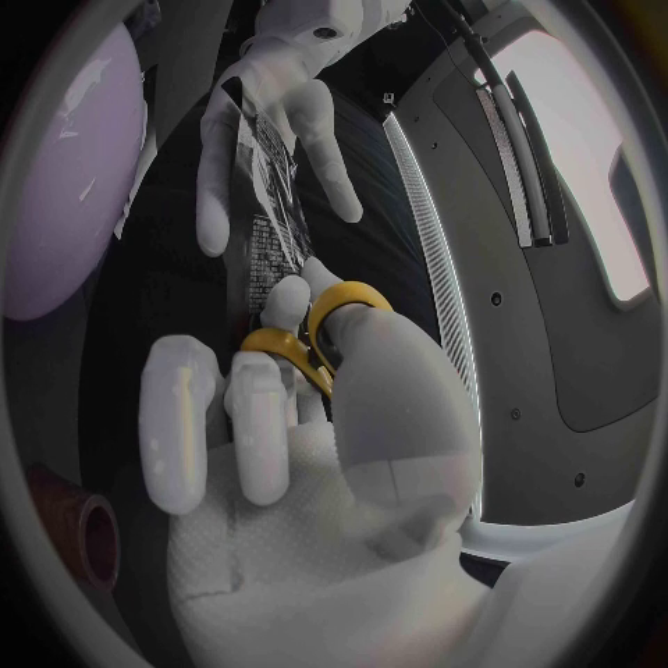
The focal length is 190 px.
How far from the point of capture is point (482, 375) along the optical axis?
100.3 cm

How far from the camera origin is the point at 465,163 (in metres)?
1.081

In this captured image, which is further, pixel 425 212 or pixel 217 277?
pixel 425 212

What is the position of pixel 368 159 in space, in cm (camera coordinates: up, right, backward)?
(122.7, 34.7, -136.4)

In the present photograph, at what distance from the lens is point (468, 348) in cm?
110.2

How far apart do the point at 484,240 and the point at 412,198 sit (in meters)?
0.814

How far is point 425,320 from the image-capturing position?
121.6cm

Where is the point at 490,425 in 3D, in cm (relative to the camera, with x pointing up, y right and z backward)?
(-48.3, 106.0, -90.3)

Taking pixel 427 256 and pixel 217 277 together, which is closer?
pixel 217 277

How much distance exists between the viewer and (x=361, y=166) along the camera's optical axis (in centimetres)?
125.7

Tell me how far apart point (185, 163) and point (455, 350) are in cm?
179.6

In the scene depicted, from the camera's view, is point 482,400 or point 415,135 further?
point 415,135

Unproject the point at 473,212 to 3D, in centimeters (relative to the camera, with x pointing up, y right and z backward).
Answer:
(74.0, 110.9, -106.6)

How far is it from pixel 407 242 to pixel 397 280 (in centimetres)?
40.1

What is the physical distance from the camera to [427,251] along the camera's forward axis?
141.9 centimetres

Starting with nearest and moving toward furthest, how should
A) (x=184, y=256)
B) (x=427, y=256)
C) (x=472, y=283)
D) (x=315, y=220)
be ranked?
(x=184, y=256) → (x=315, y=220) → (x=472, y=283) → (x=427, y=256)

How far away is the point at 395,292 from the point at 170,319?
3.635 feet

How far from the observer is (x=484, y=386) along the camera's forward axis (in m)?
0.976

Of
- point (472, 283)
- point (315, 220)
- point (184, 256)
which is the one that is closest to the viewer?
point (184, 256)

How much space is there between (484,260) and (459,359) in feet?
1.963

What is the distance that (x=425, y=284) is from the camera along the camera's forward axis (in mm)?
1334

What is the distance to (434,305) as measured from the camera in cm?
135.2

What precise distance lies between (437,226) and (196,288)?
169.0 centimetres
